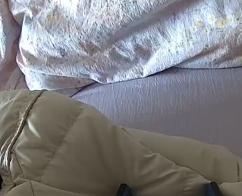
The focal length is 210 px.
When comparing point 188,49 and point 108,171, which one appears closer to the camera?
point 108,171

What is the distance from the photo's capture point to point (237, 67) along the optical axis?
0.200 meters

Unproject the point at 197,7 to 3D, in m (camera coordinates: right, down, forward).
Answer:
(0.072, -0.097, 0.187)

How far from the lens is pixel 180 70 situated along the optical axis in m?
0.231

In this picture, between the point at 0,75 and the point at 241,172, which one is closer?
the point at 241,172

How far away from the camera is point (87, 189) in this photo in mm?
107

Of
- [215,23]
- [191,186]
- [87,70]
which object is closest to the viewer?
[191,186]

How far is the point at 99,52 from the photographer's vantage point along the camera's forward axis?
0.242 metres

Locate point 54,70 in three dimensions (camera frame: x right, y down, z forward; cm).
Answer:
(-8.9, -3.9, 26.4)

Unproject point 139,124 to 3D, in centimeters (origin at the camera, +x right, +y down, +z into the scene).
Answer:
(1.8, 2.6, 20.0)

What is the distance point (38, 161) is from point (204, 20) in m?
0.192

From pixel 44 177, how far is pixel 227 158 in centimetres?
11.2

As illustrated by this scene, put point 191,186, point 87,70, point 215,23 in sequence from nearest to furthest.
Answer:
1. point 191,186
2. point 215,23
3. point 87,70

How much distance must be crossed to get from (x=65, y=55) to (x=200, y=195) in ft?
0.718

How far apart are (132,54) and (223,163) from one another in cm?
16.9

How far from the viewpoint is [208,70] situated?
212 mm

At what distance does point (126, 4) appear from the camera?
0.209m

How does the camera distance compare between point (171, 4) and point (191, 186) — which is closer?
point (191, 186)

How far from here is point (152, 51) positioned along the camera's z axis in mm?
234

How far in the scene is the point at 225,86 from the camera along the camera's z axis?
7.45 inches

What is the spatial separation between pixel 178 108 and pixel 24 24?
220 millimetres

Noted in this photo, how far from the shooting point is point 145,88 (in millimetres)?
232

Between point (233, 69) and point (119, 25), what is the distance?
13.3cm
